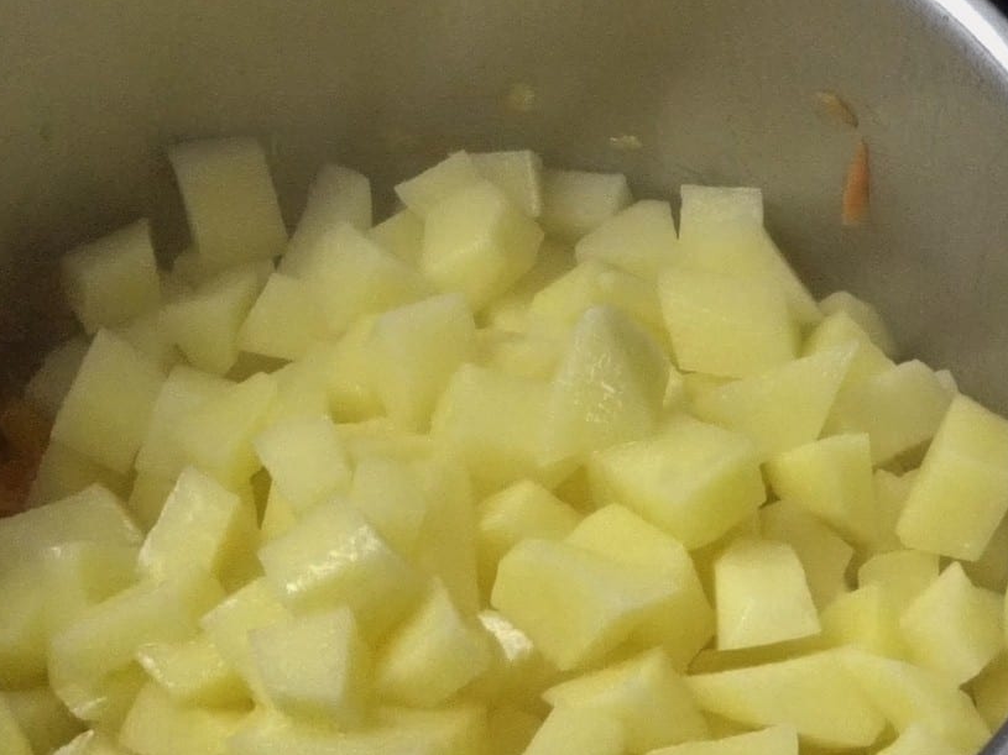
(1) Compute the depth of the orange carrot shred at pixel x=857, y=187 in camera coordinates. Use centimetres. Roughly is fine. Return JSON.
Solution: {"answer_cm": 42}
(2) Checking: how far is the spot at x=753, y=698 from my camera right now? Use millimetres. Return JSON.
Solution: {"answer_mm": 378}
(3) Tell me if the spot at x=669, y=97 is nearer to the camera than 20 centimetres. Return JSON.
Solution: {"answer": false}
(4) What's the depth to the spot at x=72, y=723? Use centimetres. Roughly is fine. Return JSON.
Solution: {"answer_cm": 40}
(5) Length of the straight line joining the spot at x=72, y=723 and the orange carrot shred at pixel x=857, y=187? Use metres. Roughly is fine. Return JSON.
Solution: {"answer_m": 0.15}
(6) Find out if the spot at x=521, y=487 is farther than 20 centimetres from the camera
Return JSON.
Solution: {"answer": true}
